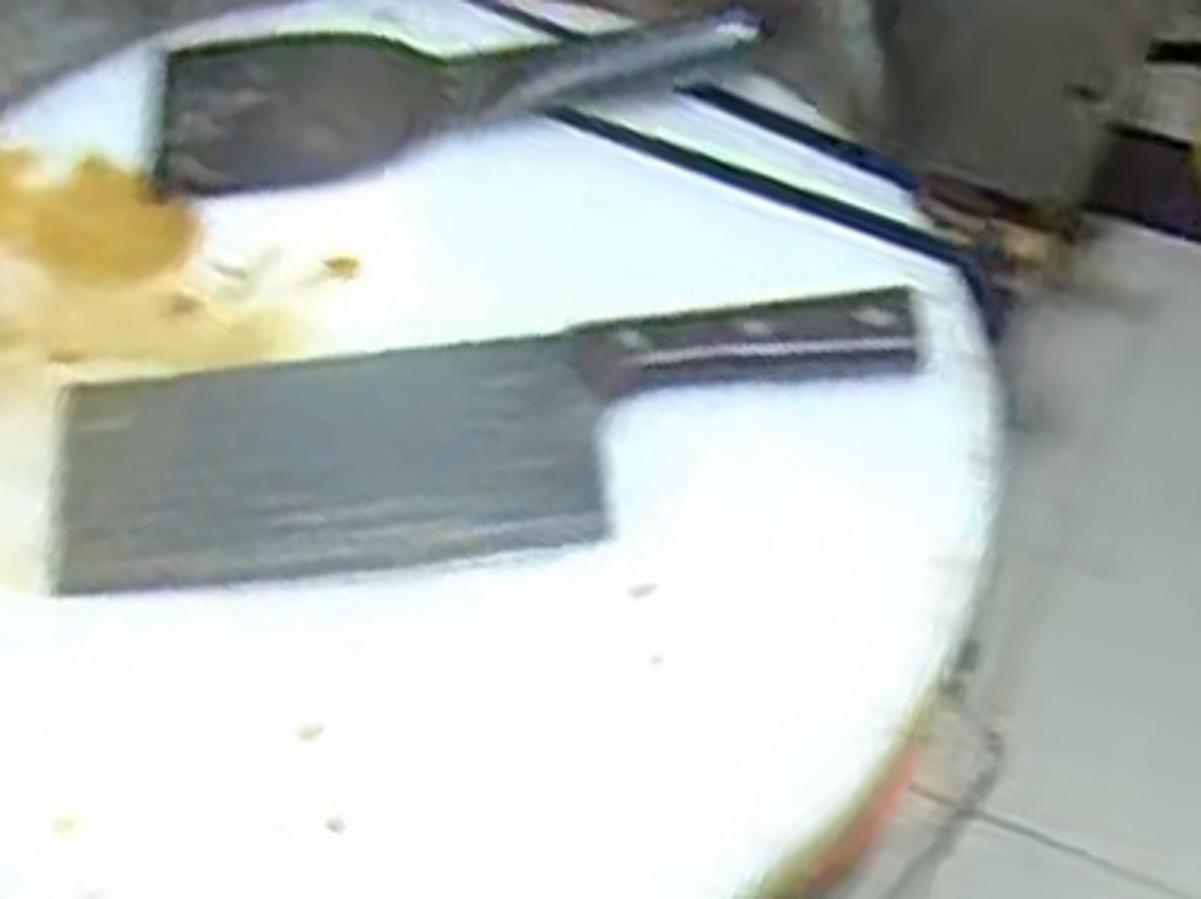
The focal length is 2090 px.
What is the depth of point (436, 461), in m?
0.677
